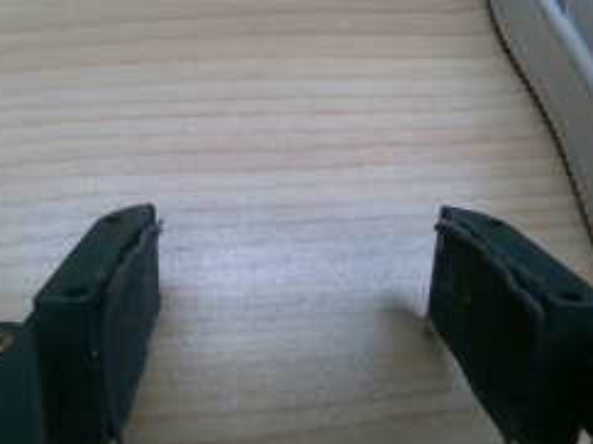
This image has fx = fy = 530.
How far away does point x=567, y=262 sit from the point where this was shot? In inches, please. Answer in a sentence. The camera sees point x=567, y=262 at a depth of 4.9in.
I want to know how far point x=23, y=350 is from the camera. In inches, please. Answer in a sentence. The distance from the camera to point x=23, y=350 is 2.3in.
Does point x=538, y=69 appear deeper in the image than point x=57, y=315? Yes
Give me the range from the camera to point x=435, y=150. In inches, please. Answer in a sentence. Point x=435, y=150 is at a depth of 5.4in.
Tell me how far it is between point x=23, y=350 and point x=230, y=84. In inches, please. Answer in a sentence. The 3D distance between point x=23, y=350 and point x=230, y=84 comes to 3.8in.
